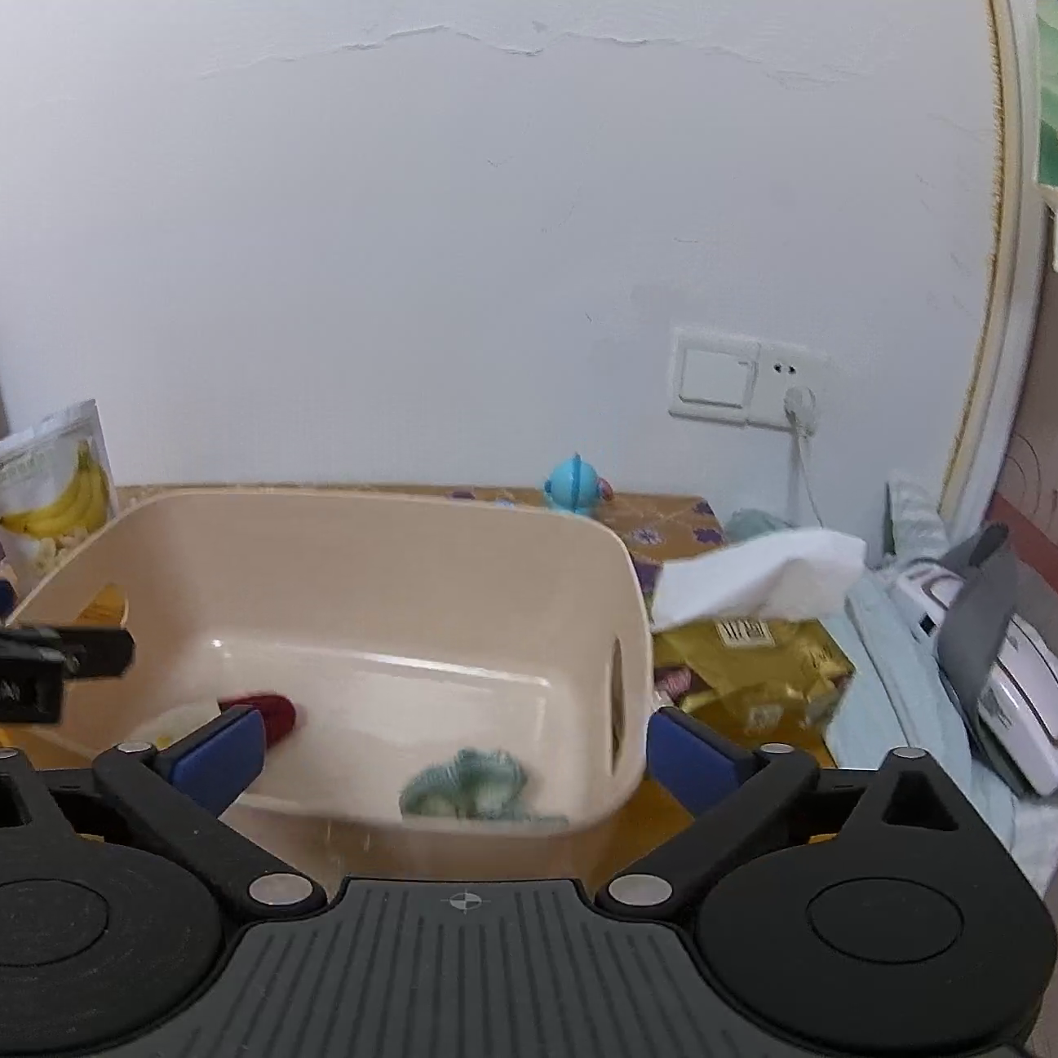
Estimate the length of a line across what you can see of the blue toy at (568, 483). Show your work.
Physical size ≈ 5.1 cm
Edge pixels: (551, 471), (599, 505)
Size in the image = sqrt((599 - 551)^2 + (505 - 471)^2) = 59 px
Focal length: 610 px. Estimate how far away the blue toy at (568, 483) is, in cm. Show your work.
Depth = focal length * physical size / size in the image = 610 * 5.1 / 59 = 52.7 cm
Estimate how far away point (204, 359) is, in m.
0.56
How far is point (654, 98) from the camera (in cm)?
40.1
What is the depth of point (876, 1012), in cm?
3.3
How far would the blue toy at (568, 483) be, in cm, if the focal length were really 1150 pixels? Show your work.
Depth = focal length * physical size / size in the image = 1150 * 5.1 / 59 = 99.4 cm
